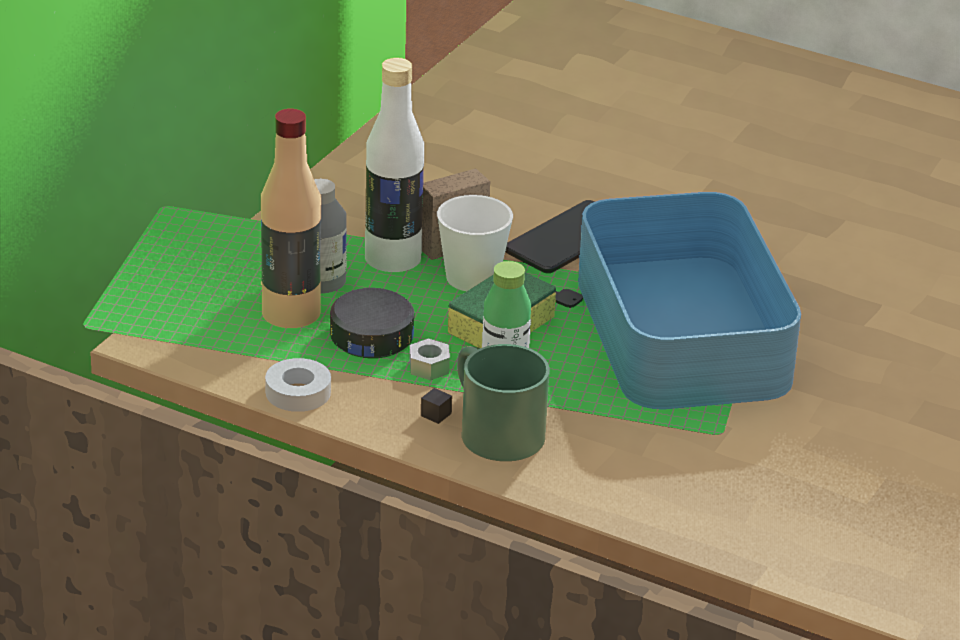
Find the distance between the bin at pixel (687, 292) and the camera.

2.85m

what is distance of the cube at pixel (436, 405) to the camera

2.64m

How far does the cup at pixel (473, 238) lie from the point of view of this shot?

2.79m

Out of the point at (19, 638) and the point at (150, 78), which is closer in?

the point at (19, 638)

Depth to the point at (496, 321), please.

2.65m

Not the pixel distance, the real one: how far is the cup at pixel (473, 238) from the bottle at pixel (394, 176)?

0.10m

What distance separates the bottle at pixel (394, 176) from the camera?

2.81m

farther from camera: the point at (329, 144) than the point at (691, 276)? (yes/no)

yes

